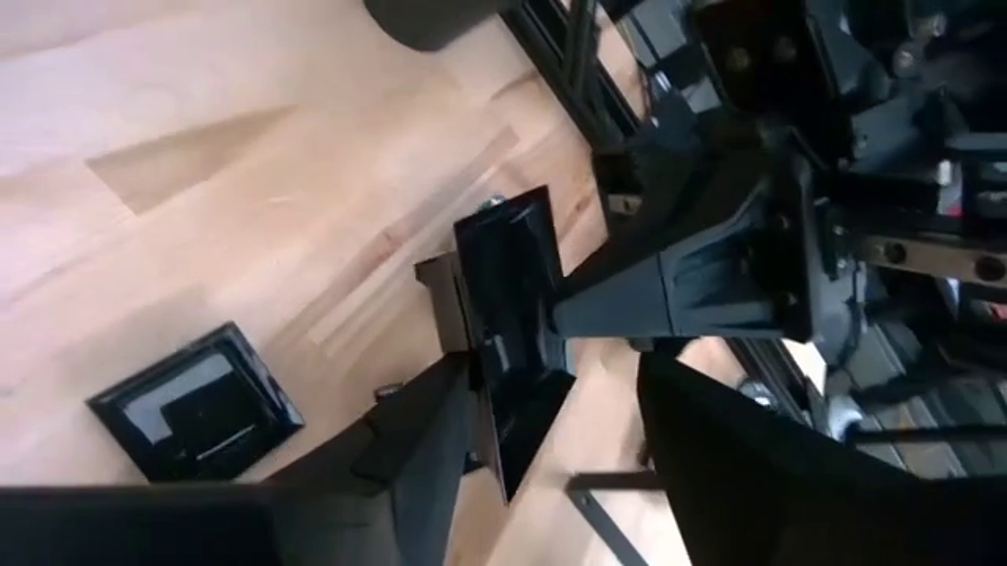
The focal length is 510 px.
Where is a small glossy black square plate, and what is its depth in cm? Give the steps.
Position in the image: (200, 414)
Endpoints: (160, 362), (239, 472)
Size in pixels = sqrt((239 - 160)^2 + (472 - 362)^2) = 135 px
Physical size: about 6.0 cm
Distance = focal length * physical size / size in pixels = 510 * 6.0 / 135 = 22.7 cm
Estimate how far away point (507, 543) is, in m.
0.320
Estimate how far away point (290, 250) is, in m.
0.283
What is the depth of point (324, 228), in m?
0.299
